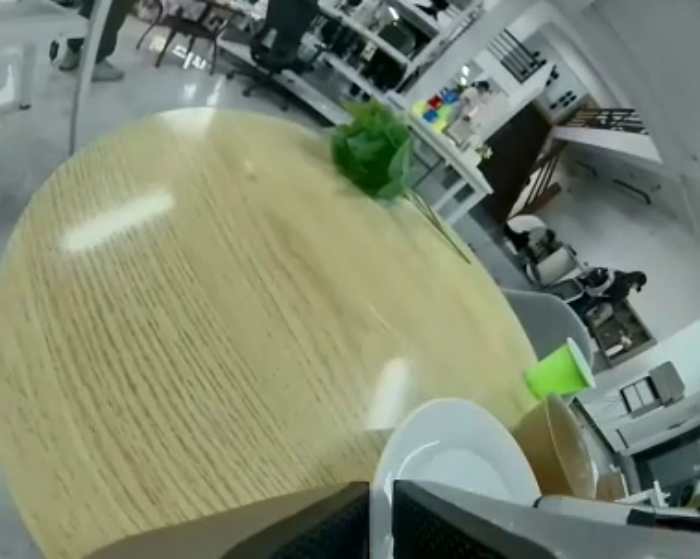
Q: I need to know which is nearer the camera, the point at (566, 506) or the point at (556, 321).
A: point at (566, 506)
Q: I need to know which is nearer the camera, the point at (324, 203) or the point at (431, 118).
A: point at (324, 203)
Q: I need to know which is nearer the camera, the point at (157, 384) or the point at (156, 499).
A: point at (156, 499)
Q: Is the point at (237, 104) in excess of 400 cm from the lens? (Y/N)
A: N
